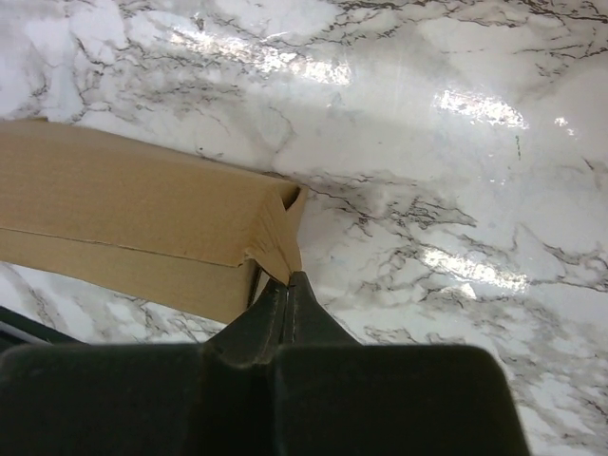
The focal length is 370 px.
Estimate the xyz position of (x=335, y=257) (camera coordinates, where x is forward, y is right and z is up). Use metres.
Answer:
(0.249, 0.019, -0.019)

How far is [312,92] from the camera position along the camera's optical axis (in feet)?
0.737

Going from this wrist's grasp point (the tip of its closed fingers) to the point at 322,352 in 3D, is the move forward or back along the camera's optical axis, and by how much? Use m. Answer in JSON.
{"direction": "back", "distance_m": 0.115}

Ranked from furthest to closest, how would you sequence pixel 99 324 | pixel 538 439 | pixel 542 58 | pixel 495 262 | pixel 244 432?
1. pixel 99 324
2. pixel 538 439
3. pixel 495 262
4. pixel 542 58
5. pixel 244 432

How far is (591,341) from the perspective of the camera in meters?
0.223

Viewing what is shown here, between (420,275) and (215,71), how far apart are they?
184 millimetres

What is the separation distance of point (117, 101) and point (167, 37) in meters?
0.058

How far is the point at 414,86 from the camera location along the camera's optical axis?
0.689 feet

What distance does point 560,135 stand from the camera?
7.83 inches

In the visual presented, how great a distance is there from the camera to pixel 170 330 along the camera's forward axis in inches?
11.84

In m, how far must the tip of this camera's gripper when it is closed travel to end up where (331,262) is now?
0.104

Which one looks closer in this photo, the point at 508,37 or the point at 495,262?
the point at 508,37

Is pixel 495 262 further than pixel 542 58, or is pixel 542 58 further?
pixel 495 262

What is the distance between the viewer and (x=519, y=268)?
222 millimetres

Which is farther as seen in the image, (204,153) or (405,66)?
(204,153)

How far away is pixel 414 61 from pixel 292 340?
18.3cm

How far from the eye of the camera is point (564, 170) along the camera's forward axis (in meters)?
0.203

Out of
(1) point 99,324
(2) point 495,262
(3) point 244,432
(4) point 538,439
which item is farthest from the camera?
(1) point 99,324

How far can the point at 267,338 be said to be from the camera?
82mm

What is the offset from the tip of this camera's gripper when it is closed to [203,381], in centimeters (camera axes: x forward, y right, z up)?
(-11.0, -0.5, 0.4)

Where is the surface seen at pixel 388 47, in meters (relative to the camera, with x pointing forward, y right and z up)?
(0.208, 0.046, 0.103)

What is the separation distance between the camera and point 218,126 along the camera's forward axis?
9.64 inches

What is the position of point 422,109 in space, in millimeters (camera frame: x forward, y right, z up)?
(212, 66, 69)

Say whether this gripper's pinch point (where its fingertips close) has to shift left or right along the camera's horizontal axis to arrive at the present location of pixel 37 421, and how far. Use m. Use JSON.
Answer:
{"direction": "left", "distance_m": 0.016}

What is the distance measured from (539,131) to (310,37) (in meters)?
0.139

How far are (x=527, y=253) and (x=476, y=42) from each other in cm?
12.3

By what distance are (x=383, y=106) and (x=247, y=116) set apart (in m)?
0.085
